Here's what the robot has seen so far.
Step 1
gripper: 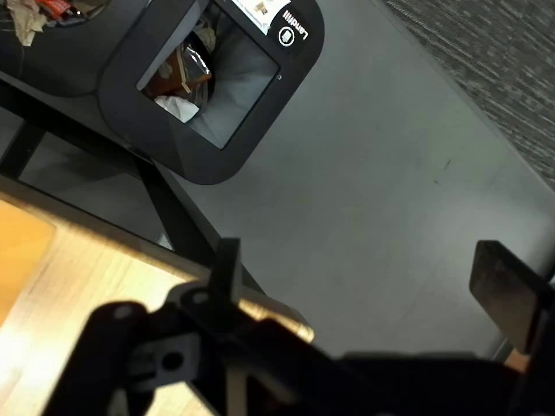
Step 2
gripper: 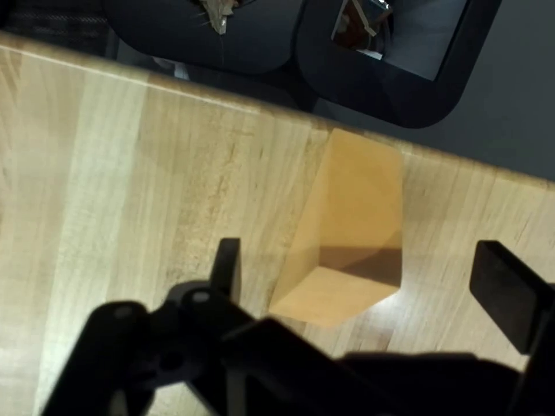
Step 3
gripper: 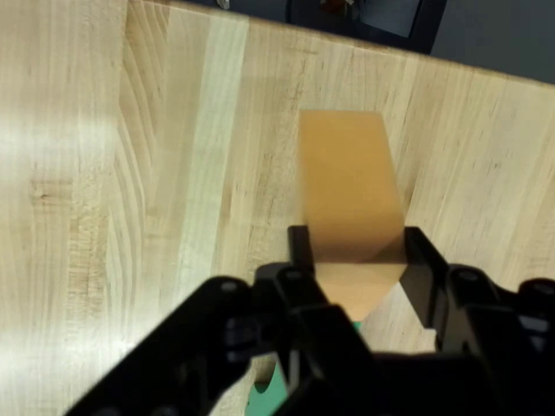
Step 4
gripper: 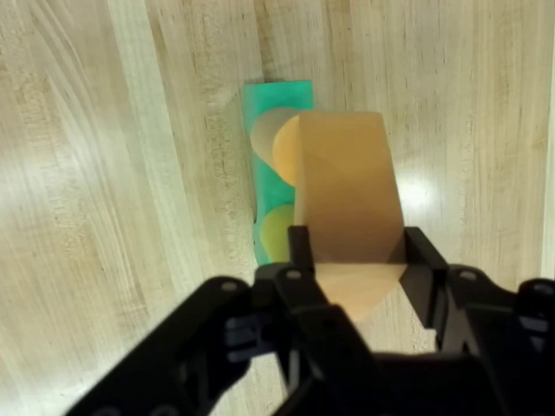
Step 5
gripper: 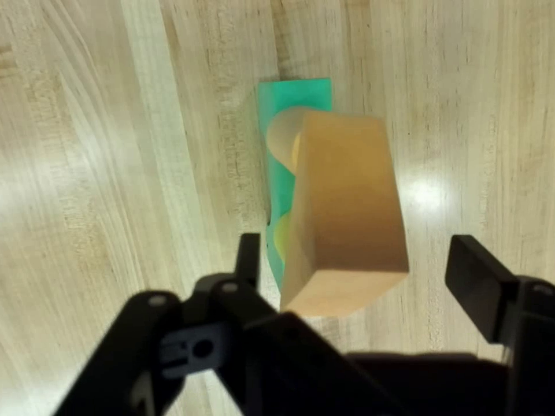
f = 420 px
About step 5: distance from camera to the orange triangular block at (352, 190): 0.5 feet
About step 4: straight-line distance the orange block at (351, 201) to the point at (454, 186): 0.9 feet
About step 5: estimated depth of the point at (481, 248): 0.5 feet
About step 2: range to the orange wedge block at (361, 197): 0.6 feet
